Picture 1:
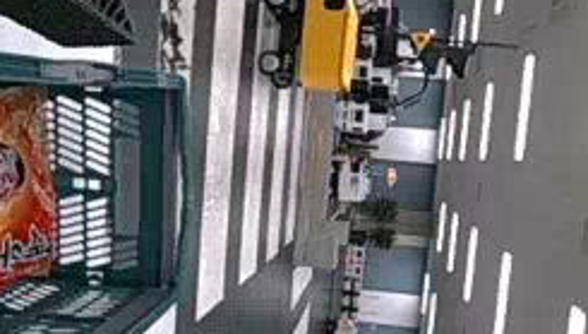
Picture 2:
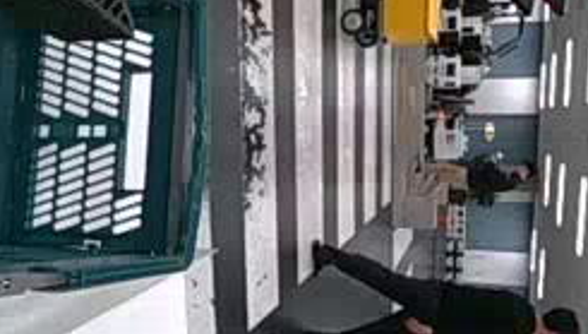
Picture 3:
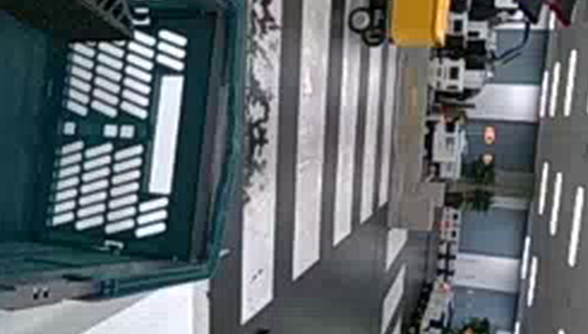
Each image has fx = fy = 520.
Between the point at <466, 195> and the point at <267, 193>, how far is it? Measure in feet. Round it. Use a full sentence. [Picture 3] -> The real-world distance between the point at <267, 193> and the point at <466, 195> is approximately 39 feet.
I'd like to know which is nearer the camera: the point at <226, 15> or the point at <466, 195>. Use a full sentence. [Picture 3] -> Of the point at <466, 195> and the point at <226, 15>, the one nearer the lens is the point at <226, 15>.
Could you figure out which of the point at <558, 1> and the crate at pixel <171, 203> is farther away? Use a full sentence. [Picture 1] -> Of the pair the point at <558, 1> and the crate at pixel <171, 203>, the one farther out is the point at <558, 1>.
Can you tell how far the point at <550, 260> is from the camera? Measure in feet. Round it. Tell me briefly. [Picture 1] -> The point at <550, 260> sits 15 feet from the camera.
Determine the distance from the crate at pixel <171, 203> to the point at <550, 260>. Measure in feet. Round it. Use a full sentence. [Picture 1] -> Taking depth into account, the crate at pixel <171, 203> and the point at <550, 260> are 16 feet apart.
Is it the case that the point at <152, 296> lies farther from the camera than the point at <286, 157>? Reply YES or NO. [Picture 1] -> NO
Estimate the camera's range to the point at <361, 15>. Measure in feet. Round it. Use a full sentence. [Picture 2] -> The distance between the lens and the point at <361, 15> is 13 feet.
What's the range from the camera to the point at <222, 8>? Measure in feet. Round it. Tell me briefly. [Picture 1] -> The point at <222, 8> sits 11 feet from the camera.
